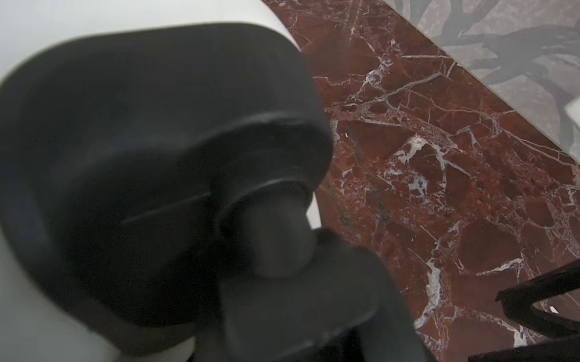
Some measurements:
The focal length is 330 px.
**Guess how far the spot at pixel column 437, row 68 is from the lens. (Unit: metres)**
0.462 metres

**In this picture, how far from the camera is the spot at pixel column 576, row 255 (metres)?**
0.325 metres

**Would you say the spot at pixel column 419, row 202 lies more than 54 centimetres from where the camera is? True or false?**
False

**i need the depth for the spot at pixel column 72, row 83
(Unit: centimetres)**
6.7 centimetres

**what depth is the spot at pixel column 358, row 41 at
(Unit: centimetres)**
47.1 centimetres

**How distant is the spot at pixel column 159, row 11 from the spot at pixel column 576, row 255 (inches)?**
16.7 inches

